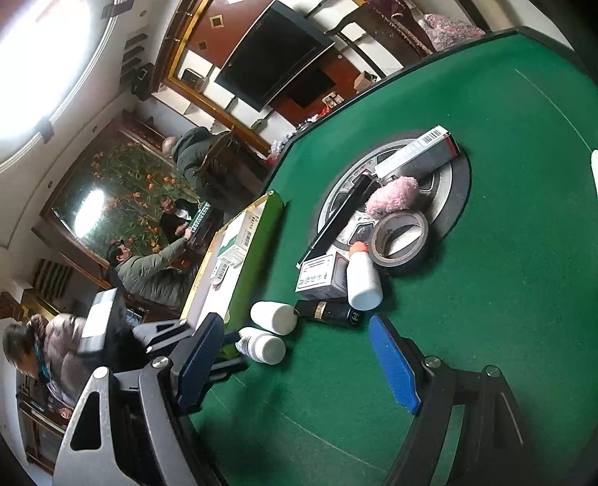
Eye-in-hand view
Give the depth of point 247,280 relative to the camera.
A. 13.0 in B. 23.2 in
A
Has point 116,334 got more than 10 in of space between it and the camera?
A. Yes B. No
B
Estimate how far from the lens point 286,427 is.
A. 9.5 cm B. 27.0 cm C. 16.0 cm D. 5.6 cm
C
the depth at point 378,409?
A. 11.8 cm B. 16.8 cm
A
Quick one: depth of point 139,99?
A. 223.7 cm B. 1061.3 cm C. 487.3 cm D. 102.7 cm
A
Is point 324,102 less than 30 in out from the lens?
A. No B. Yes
A
